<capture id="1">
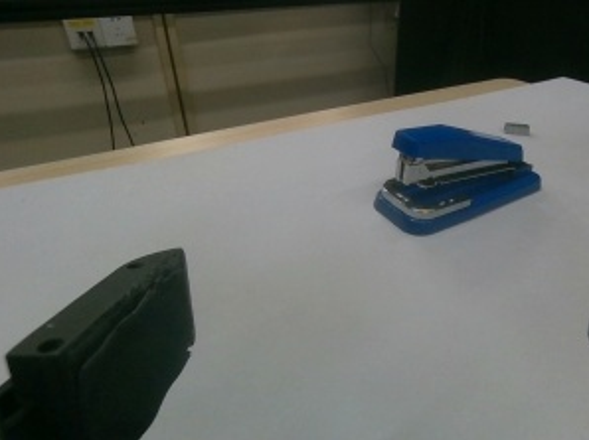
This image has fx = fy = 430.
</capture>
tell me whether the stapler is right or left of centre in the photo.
right
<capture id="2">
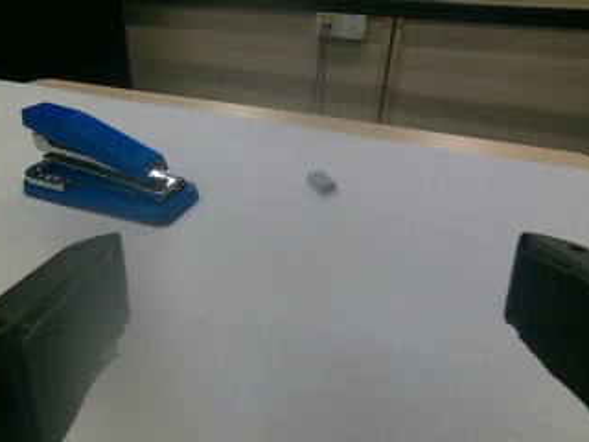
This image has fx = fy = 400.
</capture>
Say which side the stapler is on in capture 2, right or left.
left
